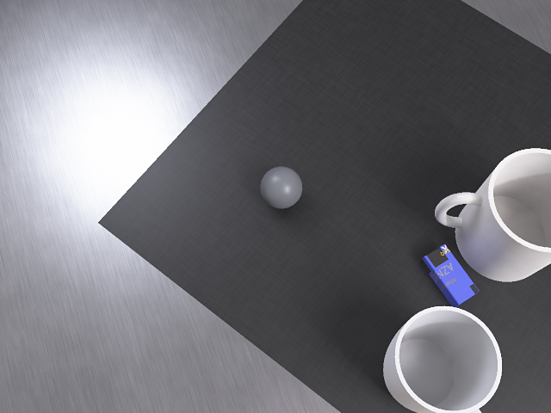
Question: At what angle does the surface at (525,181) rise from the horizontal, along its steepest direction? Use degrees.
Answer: 89 degrees.

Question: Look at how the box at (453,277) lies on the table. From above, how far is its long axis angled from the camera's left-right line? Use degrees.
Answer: 58 degrees.

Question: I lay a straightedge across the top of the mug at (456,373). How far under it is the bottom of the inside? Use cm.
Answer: 9.0 centimetres.

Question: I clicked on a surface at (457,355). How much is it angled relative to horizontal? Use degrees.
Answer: 81 degrees.

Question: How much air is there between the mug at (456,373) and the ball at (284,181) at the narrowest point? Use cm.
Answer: 15.1 centimetres.

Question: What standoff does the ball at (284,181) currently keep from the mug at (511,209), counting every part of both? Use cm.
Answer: 12.3 centimetres.

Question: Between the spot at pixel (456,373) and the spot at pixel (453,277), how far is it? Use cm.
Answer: 8.5 centimetres.

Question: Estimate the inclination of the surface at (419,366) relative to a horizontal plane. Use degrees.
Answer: 0 degrees.

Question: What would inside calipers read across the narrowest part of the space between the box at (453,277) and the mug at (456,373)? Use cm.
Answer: 3.2 centimetres.

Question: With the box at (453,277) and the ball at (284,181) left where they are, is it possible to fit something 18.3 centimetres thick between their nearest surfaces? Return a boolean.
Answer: False

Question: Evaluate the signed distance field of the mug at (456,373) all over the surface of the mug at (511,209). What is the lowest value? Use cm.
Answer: 6.9 centimetres.

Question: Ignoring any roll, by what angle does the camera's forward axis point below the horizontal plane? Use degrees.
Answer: 69 degrees.

